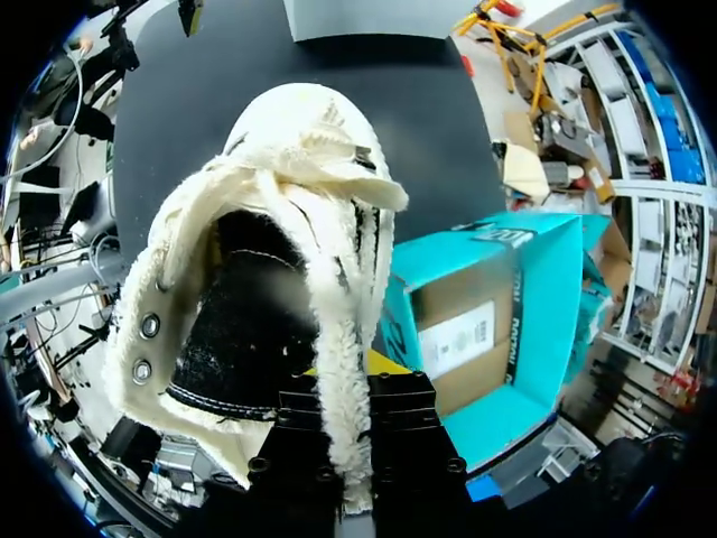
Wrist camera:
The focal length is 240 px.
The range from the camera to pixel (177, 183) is 25.9 centimeters.
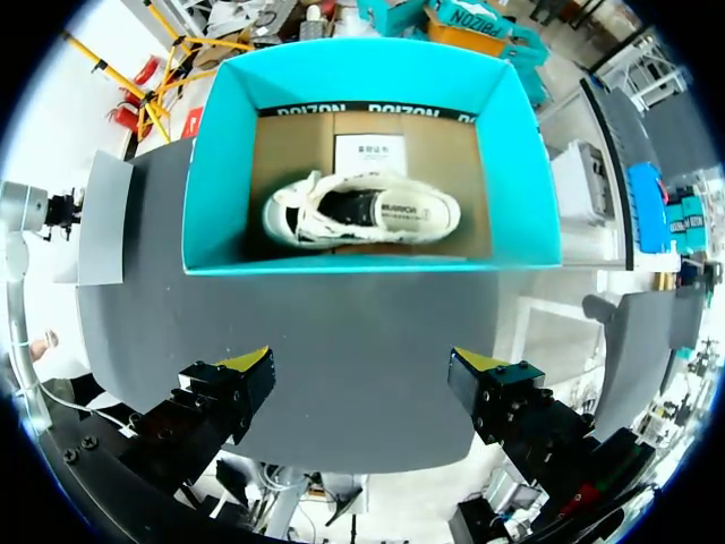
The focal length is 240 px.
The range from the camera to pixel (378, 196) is 25.4 centimeters.
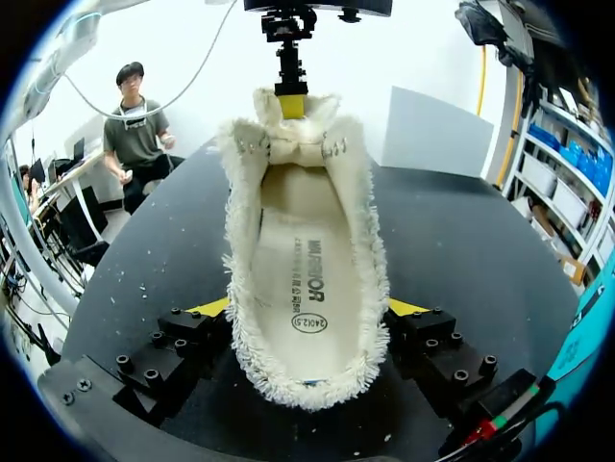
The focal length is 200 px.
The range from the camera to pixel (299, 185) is 16.3 centimeters.
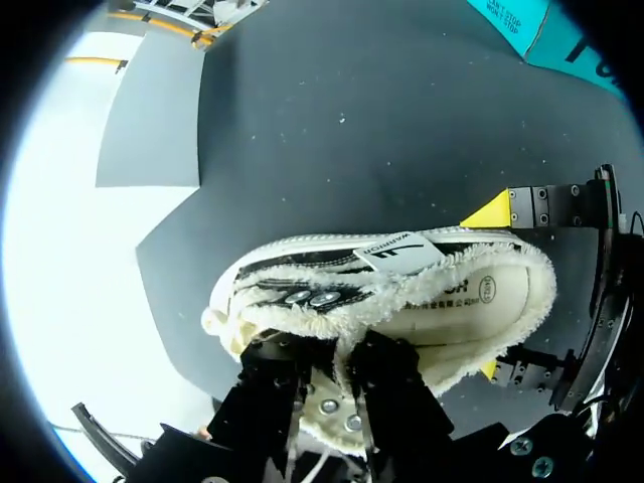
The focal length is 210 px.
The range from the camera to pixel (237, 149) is 18.9 centimeters.
